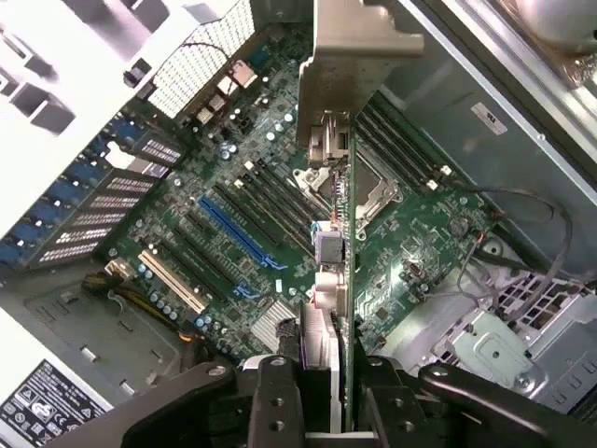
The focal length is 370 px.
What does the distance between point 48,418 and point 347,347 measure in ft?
0.788

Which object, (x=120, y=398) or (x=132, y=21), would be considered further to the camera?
(x=132, y=21)

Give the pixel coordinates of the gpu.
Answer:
[332,247]

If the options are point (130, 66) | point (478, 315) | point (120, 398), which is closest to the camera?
point (130, 66)

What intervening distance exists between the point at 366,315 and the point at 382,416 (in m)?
0.318

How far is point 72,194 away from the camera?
263 millimetres

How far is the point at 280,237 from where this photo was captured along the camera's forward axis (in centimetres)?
38.3

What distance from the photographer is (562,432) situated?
0.075 meters

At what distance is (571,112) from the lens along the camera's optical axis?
16.21 inches

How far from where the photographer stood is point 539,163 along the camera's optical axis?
0.868ft

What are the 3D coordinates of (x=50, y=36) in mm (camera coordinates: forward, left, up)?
(381, 259, 201)

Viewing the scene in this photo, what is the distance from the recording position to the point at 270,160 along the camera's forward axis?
37.9 centimetres

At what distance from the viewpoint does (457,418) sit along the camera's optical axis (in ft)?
0.316

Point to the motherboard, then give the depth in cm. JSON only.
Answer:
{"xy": [421, 225], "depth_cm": 38.6}

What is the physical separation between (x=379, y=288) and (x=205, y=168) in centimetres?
22.1

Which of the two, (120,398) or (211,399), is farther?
(120,398)

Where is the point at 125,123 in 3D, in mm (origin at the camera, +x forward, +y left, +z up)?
(257, 121, 74)

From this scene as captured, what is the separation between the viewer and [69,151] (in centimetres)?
22.8
